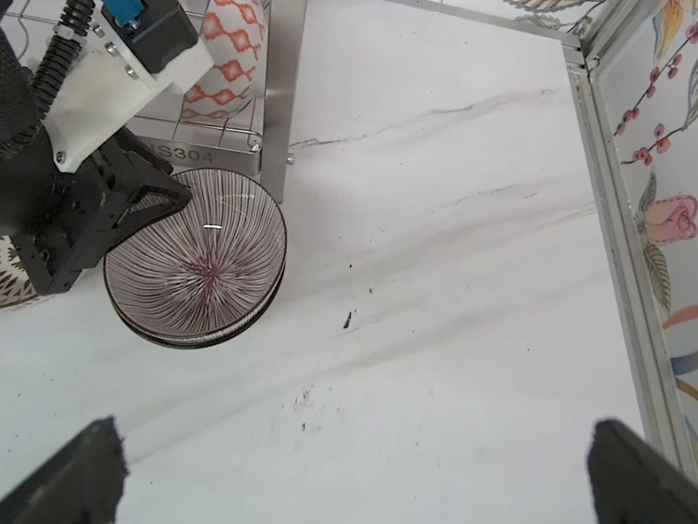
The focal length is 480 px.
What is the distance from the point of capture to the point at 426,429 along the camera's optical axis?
368 millimetres

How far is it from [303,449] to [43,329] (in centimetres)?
19.5

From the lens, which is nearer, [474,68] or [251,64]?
[251,64]

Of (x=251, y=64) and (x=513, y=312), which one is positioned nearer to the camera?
(x=251, y=64)

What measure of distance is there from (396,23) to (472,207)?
0.232 metres

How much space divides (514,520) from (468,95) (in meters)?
0.360

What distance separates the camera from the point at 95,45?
0.703ft

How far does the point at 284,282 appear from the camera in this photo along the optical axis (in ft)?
1.274

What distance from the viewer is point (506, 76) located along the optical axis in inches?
20.51

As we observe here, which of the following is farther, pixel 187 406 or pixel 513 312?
pixel 513 312

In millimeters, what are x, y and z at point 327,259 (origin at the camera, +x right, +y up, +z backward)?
(-18, 5, -402)

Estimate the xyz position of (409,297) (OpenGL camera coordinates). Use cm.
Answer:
(4.9, -2.4, -40.2)

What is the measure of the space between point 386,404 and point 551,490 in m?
0.128

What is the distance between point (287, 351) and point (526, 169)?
0.288 m

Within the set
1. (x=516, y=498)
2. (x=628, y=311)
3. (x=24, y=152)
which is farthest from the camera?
(x=628, y=311)

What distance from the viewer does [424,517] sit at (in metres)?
0.349

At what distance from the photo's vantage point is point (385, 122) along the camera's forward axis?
464 millimetres

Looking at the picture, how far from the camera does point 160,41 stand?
217 mm

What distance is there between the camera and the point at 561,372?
1.323 ft

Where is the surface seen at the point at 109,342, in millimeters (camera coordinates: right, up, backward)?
(-168, -49, -351)

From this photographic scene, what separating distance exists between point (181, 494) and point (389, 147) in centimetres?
30.5

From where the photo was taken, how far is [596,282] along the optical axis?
0.440 metres

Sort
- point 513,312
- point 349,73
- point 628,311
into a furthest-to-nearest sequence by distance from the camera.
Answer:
point 349,73 > point 628,311 > point 513,312
